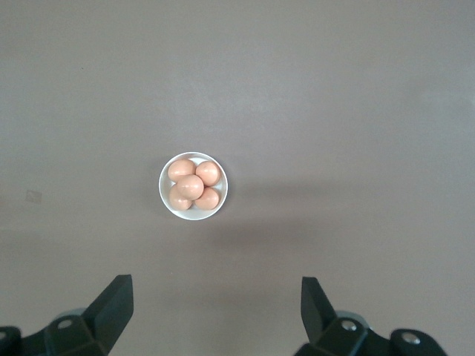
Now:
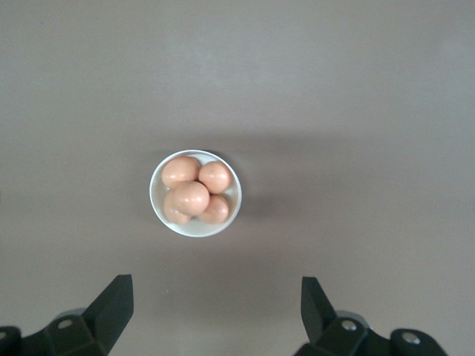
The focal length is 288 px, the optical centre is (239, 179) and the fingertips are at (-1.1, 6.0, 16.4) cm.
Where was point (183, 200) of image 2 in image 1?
[184, 186]
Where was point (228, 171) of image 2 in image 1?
[218, 168]
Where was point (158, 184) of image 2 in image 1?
[165, 180]
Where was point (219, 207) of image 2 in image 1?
[211, 195]
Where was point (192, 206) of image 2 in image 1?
[190, 191]
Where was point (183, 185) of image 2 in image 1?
[184, 177]
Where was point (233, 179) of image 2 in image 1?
[222, 174]
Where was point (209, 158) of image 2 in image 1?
[204, 159]
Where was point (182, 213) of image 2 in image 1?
[184, 199]
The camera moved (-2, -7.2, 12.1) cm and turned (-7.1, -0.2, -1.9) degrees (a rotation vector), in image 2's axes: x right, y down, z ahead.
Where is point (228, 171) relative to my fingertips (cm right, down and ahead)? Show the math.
Same point in image 1: (218, 168)
Lens distortion: small
With the camera's turn undone = (218, 168) rotated by (7.1, 0.2, 1.9) degrees = (220, 131)
Disparity in y = 131 - 171 = -40 px
Pixels from centre = 131 - 179 = -48 px
Depth = (focal length · move down - pixels from centre · move ahead) / disparity = (288 · (-7.2) - (-48) · 12.1) / (-40) = (-2073.6 - (-580.8)) / (-40) = -1492.8 / (-40) = 37.3 cm
Right of the camera = (x - centre x) · depth / focal length = (228 - 239) · 37.3 / 288 = -1.4 cm
Down from the camera = (y - centre y) · depth / focal length = (171 - 179) · 37.3 / 288 = -1.0 cm
From the fingertips = (right, down, depth) - fingertips = (-1.4, -1.0, 37.3) - (-1.1, 6.0, 16.4) = (-0.3, -7.0, 20.9) cm
Between the fingers? no
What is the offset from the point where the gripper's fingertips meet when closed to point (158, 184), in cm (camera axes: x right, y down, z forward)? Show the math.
Same point in image 1: (165, 180)
Lens distortion: small
With the camera's turn undone = (165, 180) rotated by (7.1, 0.2, 1.9) degrees = (166, 142)
Disparity in y = 142 - 184 = -42 px
Pixels from centre = 142 - 179 = -37 px
Depth = (focal length · move down - pixels from centre · move ahead) / disparity = (288 · (-7.2) - (-37) · 12.1) / (-42) = (-2073.6 - (-447.7)) / (-42) = -1625.9 / (-42) = 38.7 cm
Right of the camera = (x - centre x) · depth / focal length = (158 - 239) · 38.7 / 288 = -10.9 cm
Down from the camera = (y - centre y) · depth / focal length = (184 - 179) · 38.7 / 288 = 0.7 cm
From the fingertips = (right, down, depth) - fingertips = (-10.9, 0.7, 38.7) - (-1.1, 6.0, 16.4) = (-9.8, -5.3, 22.3) cm
Between the fingers? no
